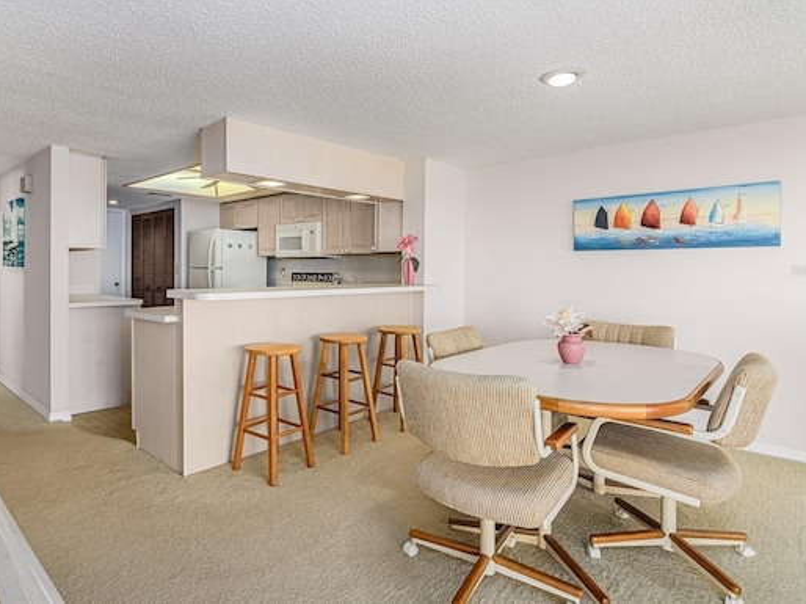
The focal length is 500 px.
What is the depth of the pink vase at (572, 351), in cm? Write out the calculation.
Edge pixels: (571, 333), (571, 365)
True span ≈ 15.0 cm
Apparent span = 365 − 333 = 32 px
Distance from the camera = focal length × true span / apparent span = 500 × 15.0 / 32 = 234.4 cm
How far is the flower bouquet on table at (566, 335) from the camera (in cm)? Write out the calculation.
Edge pixels: (559, 310), (580, 363)
True span ≈ 28.0 cm
Apparent span = √((580 − 559)² + (363 − 310)²) = 57 px
Distance from the camera = focal length × true span / apparent span = 500 × 28.0 / 57 = 245.6 cm
